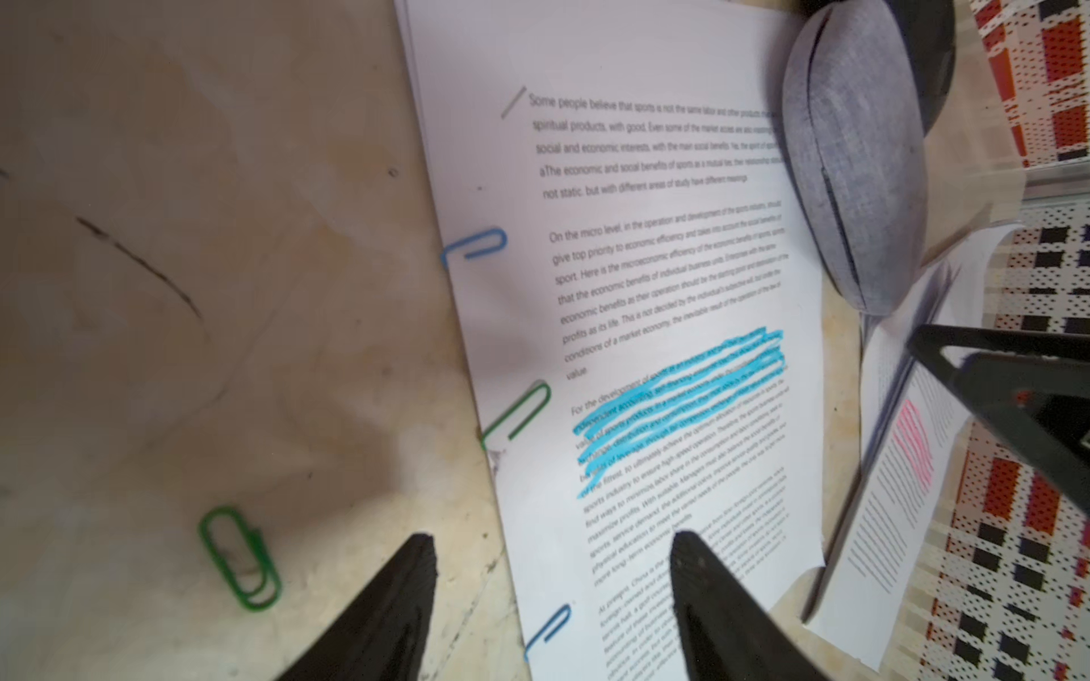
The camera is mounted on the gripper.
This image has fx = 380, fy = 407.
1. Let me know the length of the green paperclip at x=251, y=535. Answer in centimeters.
2.8
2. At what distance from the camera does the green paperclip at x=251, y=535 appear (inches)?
3.6
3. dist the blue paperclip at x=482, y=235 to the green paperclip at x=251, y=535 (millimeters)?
93
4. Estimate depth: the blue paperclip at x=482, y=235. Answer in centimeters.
11.4
